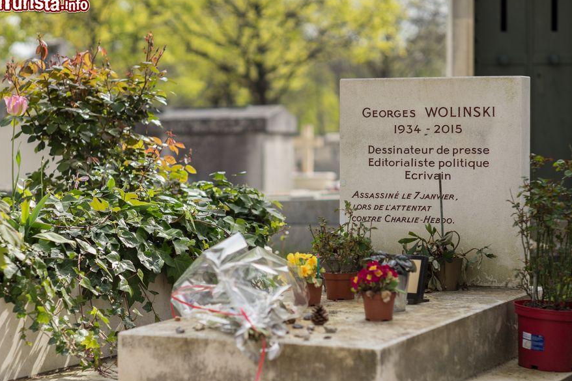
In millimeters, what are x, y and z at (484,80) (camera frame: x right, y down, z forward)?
(1443, -801, 6235)

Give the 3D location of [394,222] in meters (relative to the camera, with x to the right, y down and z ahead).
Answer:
(0.82, 0.24, 6.44)

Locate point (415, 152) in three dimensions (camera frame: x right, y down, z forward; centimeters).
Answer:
(96, -28, 638)

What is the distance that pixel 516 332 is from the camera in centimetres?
566

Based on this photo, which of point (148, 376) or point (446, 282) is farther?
point (446, 282)

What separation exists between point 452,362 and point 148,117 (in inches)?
135

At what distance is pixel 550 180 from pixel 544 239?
0.38 metres

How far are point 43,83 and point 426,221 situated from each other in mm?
3135

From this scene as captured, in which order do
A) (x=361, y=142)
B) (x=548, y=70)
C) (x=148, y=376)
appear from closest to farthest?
(x=148, y=376) < (x=361, y=142) < (x=548, y=70)

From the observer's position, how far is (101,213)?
599 centimetres

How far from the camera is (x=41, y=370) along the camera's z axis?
18.1 ft

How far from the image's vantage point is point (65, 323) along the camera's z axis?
17.8 ft

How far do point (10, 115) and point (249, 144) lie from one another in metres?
7.68

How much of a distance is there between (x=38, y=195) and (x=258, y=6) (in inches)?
781

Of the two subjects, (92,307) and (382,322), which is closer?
(382,322)

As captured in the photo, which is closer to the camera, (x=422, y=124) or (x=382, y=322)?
(x=382, y=322)

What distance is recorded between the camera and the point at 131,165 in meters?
6.93

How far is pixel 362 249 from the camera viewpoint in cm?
598

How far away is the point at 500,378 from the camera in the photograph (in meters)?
5.07

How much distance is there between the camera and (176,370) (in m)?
4.47

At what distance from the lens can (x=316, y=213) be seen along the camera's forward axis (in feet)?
33.4

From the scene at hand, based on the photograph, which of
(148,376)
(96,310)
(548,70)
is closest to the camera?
(148,376)

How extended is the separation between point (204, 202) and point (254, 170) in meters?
7.53
